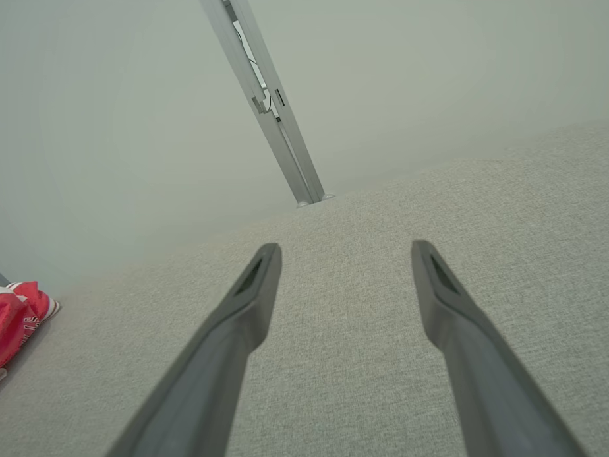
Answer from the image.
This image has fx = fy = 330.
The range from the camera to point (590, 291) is 21 centimeters.
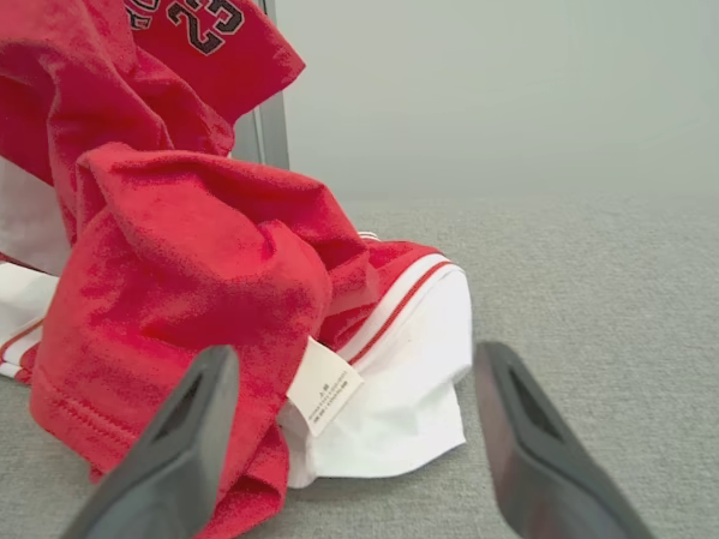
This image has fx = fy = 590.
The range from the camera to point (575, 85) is 74 centimeters.
